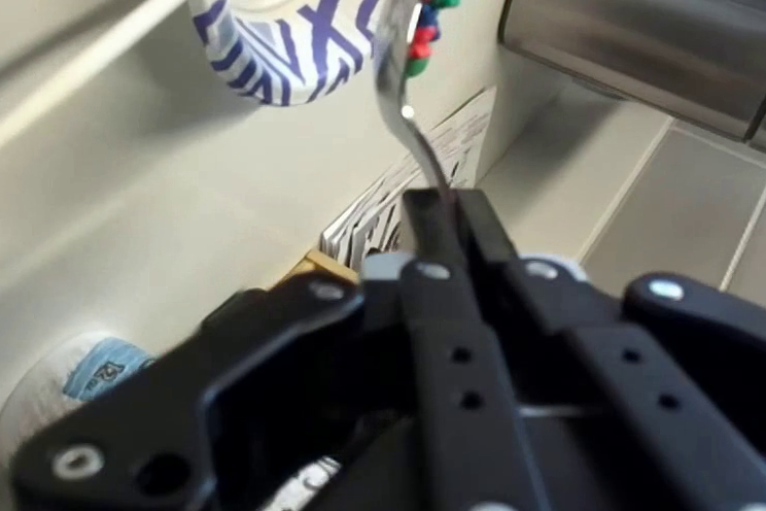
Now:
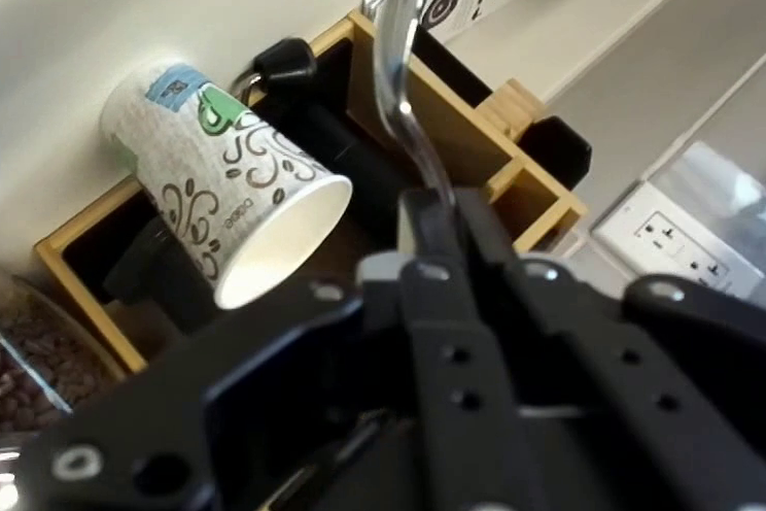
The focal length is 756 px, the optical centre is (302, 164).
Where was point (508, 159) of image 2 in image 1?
hidden
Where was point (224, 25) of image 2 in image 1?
[165, 280]
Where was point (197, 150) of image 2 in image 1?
hidden
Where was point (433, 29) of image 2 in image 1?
hidden
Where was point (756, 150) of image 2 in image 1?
out of view
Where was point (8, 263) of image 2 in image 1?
out of view
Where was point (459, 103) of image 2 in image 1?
hidden
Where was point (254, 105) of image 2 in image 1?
hidden
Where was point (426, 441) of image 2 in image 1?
on the gripper
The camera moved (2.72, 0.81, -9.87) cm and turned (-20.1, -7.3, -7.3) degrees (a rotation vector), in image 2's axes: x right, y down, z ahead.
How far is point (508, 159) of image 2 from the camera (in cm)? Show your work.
In image 1: hidden, so can't triangulate
Depth ≈ 45.9 cm
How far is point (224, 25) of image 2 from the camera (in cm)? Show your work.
In image 1: (165, 280)
Lens distortion: small
Corrected for the turn = (165, 280) rotated by (20.1, 7.3, 7.3) degrees = (266, 0)
Disparity in x = 266 − 224 = 42 px
Pixels from centre = 266 − 302 = -36 px
Depth = (focal length × move right − pixels from centre × move ahead) ÷ disparity = (756 × 2.72 − (-36) × (-9.87)) ÷ 42 = (2056.32 − 355.32) ÷ 42 = 1701 ÷ 42 = 40.5 cm
